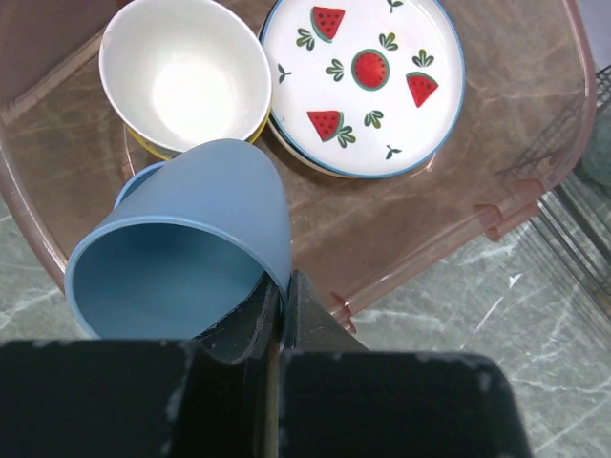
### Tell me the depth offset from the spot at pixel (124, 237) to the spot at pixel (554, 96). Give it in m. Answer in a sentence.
The spot at pixel (554, 96) sits deeper in the scene than the spot at pixel (124, 237), by 0.322 m.

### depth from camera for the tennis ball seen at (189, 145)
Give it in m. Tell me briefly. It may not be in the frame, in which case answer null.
null

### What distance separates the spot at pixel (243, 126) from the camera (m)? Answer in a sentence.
From the look of it, the spot at pixel (243, 126) is 0.287 m from the camera.

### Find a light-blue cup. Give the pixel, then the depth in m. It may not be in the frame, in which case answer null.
(200, 220), 0.111 m

